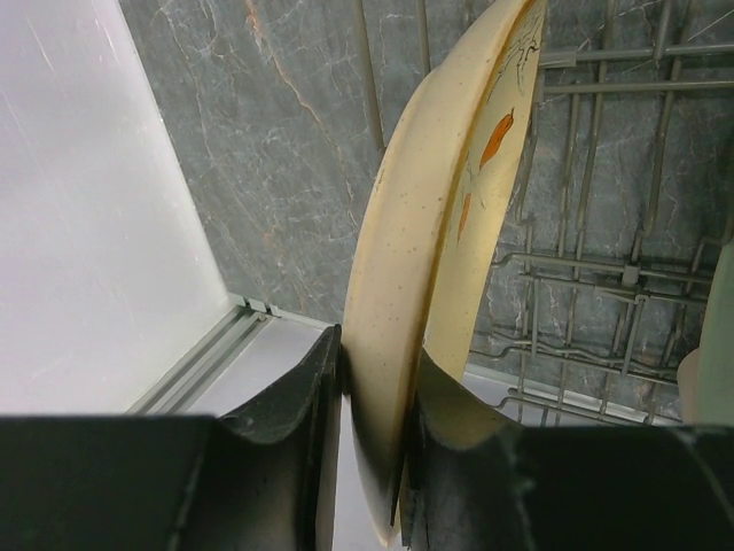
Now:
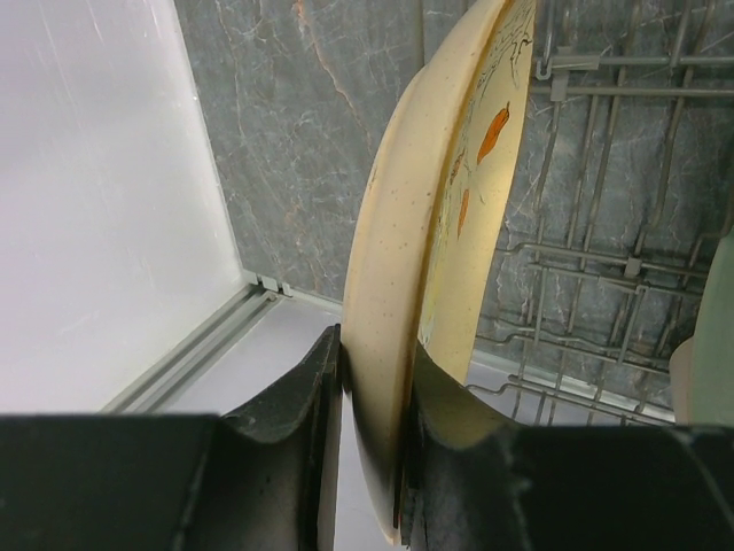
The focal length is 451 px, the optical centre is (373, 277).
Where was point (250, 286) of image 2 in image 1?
[238, 308]
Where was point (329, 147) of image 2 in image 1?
[300, 164]
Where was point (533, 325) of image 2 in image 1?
[530, 338]
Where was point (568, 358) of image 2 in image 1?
[569, 372]
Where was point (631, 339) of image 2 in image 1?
[634, 350]
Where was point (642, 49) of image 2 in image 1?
[623, 42]
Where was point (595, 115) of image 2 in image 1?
[577, 115]
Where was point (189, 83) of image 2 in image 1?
[152, 105]
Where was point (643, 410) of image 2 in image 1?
[653, 422]
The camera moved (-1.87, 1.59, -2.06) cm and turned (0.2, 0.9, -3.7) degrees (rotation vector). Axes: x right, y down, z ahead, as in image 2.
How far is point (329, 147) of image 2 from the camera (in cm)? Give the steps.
In image 1: (300, 164)
Lens distortion: small
With the camera's turn undone = (300, 164) rotated by (-0.2, -0.9, 3.7) degrees = (300, 161)
Parallax in x = 300 - 329 = -29 px
Pixels from centre = 300 - 373 = -73 px
Depth = (focal length * move right - pixels from centre * move ahead) / parallax = (451 * (-1.87) - (-73) * (-2.06)) / (-29) = (-843.37 - 150.38) / (-29) = -993.75 / (-29) = 34.3 cm
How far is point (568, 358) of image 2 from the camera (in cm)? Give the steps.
In image 1: (569, 372)
Lens distortion: small
With the camera's turn undone = (569, 372) rotated by (-0.2, -0.9, 3.7) degrees = (554, 385)
Parallax in y = 385 - 358 = 27 px
Pixels from centre = 385 - 277 = 108 px
Depth = (focal length * move down - pixels from centre * move ahead) / parallax = (451 * 1.59 - 108 * (-2.06)) / 27 = (717.09 - (-222.48)) / 27 = 939.57 / 27 = 34.8 cm
